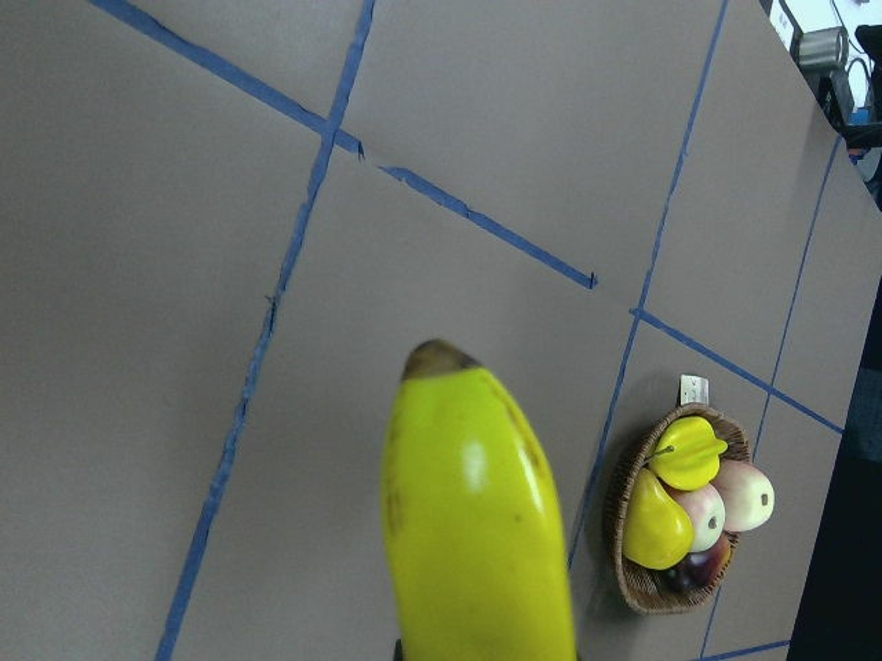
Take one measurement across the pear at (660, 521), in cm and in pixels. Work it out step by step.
True size ≈ 6.8 cm
Edge pixels: (626, 512), (694, 531)
Size in the image = √((694 - 626)² + (531 - 512)²) = 71 px
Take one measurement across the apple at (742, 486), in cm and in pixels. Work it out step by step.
True size ≈ 7.9 cm
Edge pixels: (735, 461), (754, 528)
Size in the image = √((754 - 735)² + (528 - 461)²) = 70 px
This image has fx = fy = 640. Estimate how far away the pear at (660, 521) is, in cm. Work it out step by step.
Distance from the camera = focal length × true size / size in the image = 640 × 6.8 / 71 = 61.3 cm
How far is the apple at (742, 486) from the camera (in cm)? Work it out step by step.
Distance from the camera = focal length × true size / size in the image = 640 × 7.9 / 70 = 72.2 cm
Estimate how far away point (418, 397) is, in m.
0.12
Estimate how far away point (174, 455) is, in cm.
35.8
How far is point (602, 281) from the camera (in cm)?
61.0
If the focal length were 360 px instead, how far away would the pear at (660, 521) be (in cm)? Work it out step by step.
Distance from the camera = focal length × true size / size in the image = 360 × 6.8 / 71 = 34.5 cm
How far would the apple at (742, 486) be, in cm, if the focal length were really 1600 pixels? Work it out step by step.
Distance from the camera = focal length × true size / size in the image = 1600 × 7.9 / 70 = 180.6 cm
